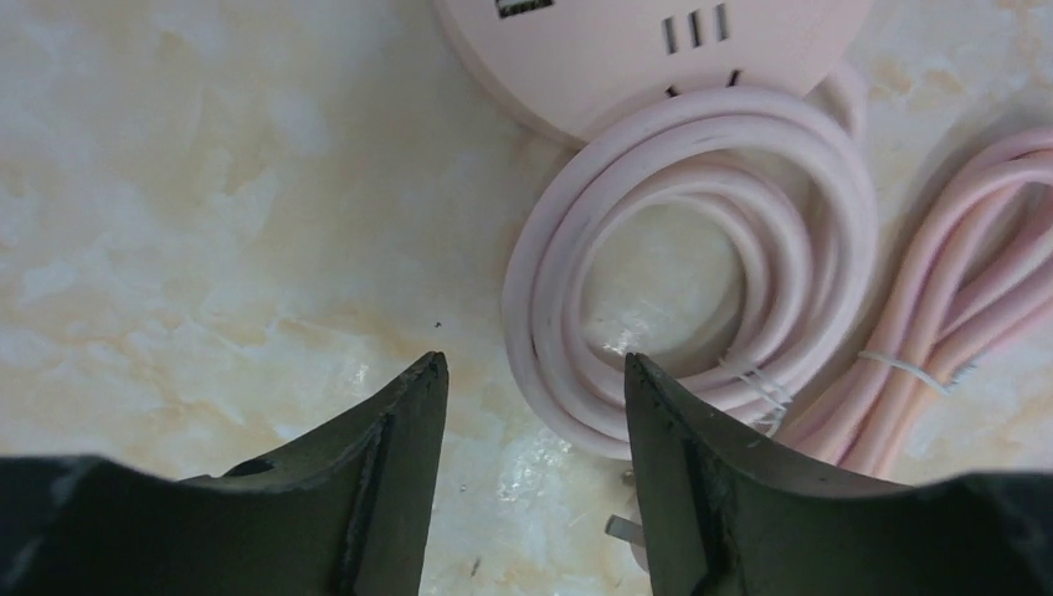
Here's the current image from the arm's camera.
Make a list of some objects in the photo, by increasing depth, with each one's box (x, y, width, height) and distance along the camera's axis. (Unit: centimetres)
- pink round plastic device: [436, 0, 437, 145]; 12.1 cm
- coiled pink tube: [502, 88, 376, 371]; 15.4 cm
- coiled pink tube: [777, 129, 276, 347]; 16.7 cm

